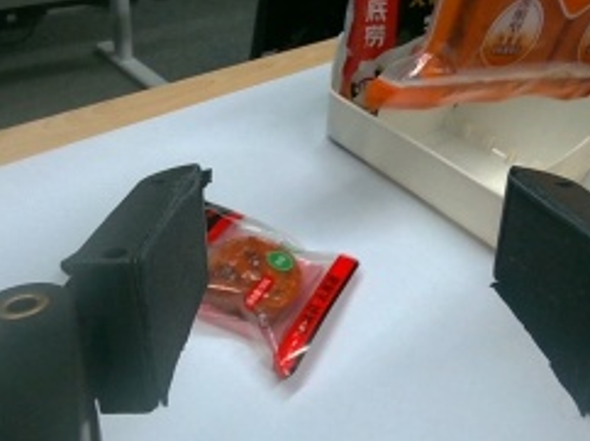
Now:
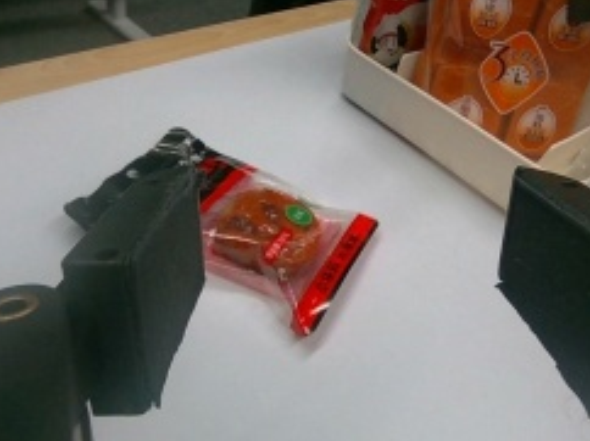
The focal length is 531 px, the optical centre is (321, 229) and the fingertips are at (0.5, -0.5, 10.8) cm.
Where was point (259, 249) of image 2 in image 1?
[241, 297]
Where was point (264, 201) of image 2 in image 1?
[247, 248]
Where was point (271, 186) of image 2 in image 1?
[256, 233]
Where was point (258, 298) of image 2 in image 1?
[242, 342]
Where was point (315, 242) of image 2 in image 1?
[296, 286]
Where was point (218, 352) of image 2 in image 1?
[205, 396]
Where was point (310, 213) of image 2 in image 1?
[292, 258]
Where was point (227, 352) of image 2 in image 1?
[214, 396]
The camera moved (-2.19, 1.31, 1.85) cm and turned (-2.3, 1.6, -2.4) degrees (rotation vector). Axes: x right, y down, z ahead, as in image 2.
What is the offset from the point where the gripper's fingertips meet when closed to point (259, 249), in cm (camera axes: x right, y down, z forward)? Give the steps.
In image 1: (241, 297)
Lens distortion: small
Without the rotation = (241, 297) rotated by (2.3, -1.6, 2.4) degrees = (224, 272)
Parallax in x = 224 − 259 = -35 px
Pixels from centre = 224 − 321 = -97 px
Depth = (focal length × move right − pixels from centre × move ahead) / parallax = (531 × (-2.19) − (-97) × 1.85) / (-35) = (-1162.89 − (-179.45)) / (-35) = -983.44 / (-35) = 28.1 cm
Right of the camera = (x − centre x) × depth / focal length = (259 − 321) × 28.1 / 531 = -3.3 cm
Down from the camera = (y − centre y) × depth / focal length = (249 − 229) × 28.1 / 531 = 1.1 cm
From the fingertips = (right, down, depth) − fingertips = (-3.3, 1.1, 28.1) − (0.5, -0.5, 10.8) = (-3.8, 1.6, 17.3) cm
Is that point where the fingertips would close? no
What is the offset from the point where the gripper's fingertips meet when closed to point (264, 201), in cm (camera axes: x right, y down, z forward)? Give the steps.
In image 1: (247, 248)
Lens distortion: small
Without the rotation = (247, 248) rotated by (2.3, -1.6, 2.4) degrees = (232, 223)
Parallax in x = 232 − 264 = -32 px
Pixels from centre = 232 − 321 = -89 px
Depth = (focal length × move right − pixels from centre × move ahead) / parallax = (531 × (-2.19) − (-89) × 1.85) / (-32) = (-1162.89 − (-164.65)) / (-32) = -998.24 / (-32) = 31.2 cm
Right of the camera = (x − centre x) × depth / focal length = (264 − 321) × 31.2 / 531 = -3.3 cm
Down from the camera = (y − centre y) × depth / focal length = (201 − 229) × 31.2 / 531 = -1.6 cm
From the fingertips = (right, down, depth) − fingertips = (-3.3, -1.6, 31.2) − (0.5, -0.5, 10.8) = (-3.8, -1.1, 20.4) cm
Is that point where the fingertips would close? no
